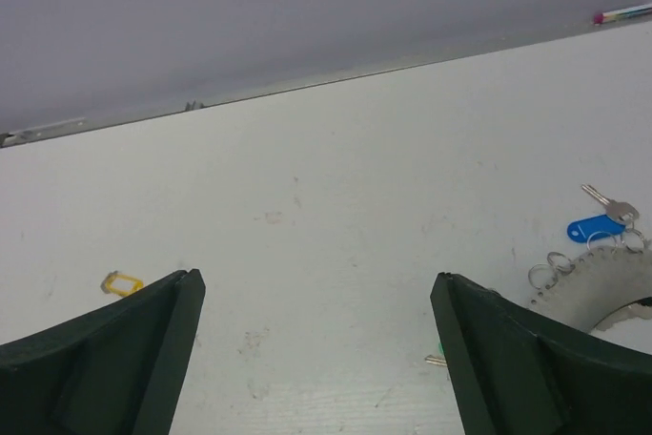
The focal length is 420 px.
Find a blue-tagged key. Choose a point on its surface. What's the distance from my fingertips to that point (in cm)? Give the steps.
Where the fingertips would meet: pixel (316, 279), depth ≈ 14.9 cm
Blue-tagged key: pixel (599, 226), depth ≈ 37.4 cm
Ahead = object depth − fingertip depth = 37.4 − 14.9 = 22.5 cm
Right of the fingertips ≈ 25.3 cm
Down from the fingertips ≈ -2.0 cm
Straight-line distance = √(ahead² + right² + down²) = √(22.5² + 25.3² + (-2.0)²) = 33.9 cm
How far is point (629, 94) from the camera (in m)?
0.431
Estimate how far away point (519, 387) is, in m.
0.086
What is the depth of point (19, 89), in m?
0.665
